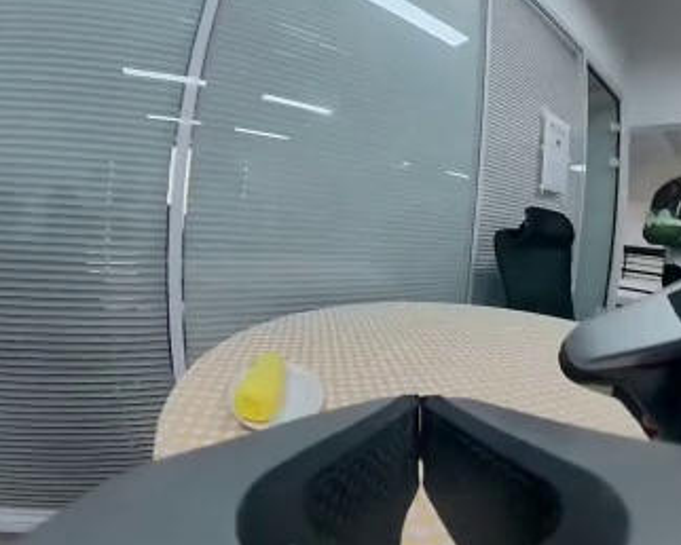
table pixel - (424, 328)
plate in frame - 1
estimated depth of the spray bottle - not in view
